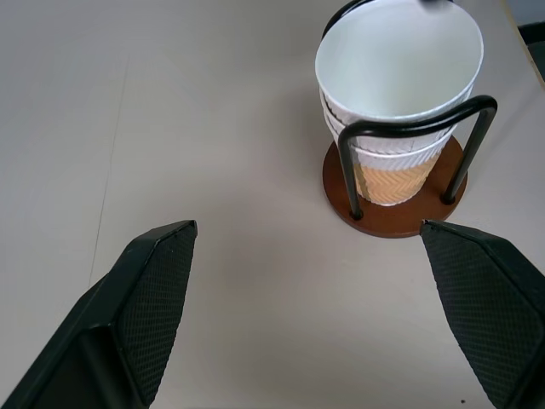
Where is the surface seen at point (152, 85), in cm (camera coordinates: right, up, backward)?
(-13.3, 13.3, -36.8)

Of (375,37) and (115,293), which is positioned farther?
(375,37)

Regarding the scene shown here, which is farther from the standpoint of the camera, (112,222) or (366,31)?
(112,222)

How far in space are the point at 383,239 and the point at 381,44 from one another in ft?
0.432

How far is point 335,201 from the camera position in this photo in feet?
0.845

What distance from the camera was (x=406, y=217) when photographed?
0.788 ft

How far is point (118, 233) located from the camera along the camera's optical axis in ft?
1.031

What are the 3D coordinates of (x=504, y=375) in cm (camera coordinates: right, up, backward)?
(4.6, -3.4, -6.6)

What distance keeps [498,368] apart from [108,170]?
35.8 cm

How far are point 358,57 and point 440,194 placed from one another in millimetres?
118

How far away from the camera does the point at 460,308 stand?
8.2 centimetres

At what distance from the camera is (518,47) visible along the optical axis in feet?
0.893

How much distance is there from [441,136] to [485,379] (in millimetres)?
116

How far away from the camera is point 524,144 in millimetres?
242

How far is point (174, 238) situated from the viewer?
84 mm

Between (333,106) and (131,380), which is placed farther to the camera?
(333,106)

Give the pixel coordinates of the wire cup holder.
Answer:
(392, 218)

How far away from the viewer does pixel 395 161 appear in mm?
176
